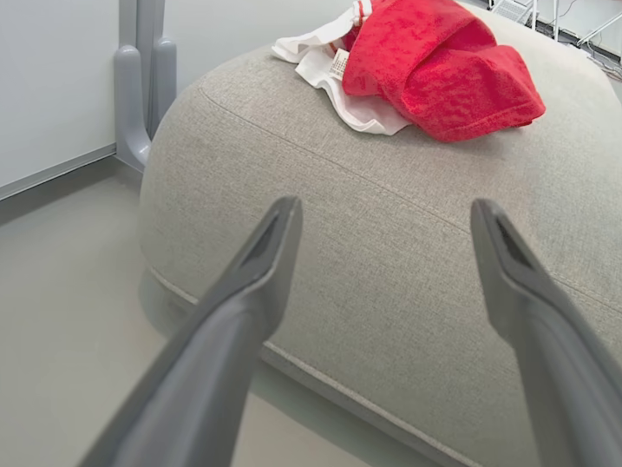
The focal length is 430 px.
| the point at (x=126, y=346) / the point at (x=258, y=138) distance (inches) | 13.1 |
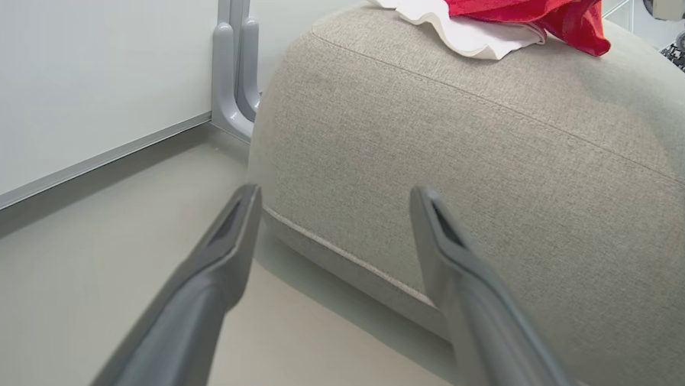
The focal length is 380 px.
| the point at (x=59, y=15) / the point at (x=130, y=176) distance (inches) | 11.0 |
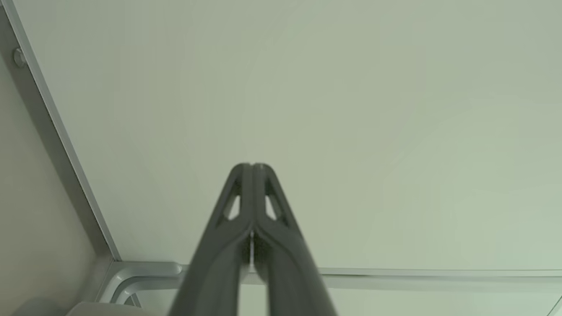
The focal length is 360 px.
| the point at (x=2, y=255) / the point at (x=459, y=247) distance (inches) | 37.3 |
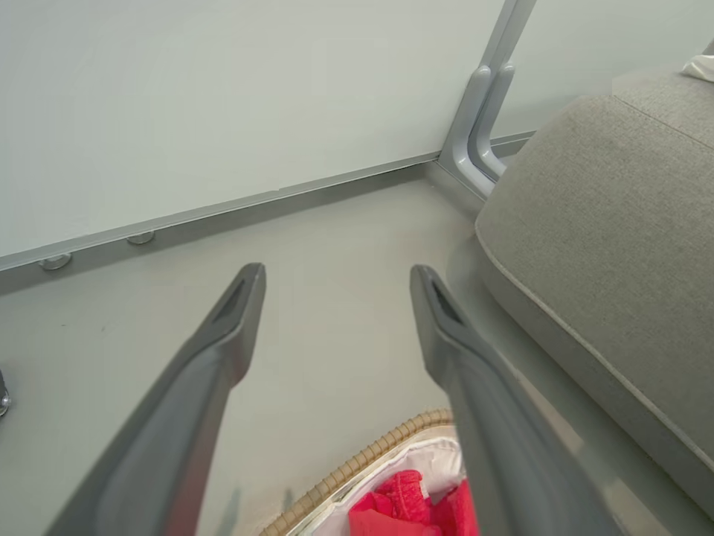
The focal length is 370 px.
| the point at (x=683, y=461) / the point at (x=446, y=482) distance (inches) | 10.9 |
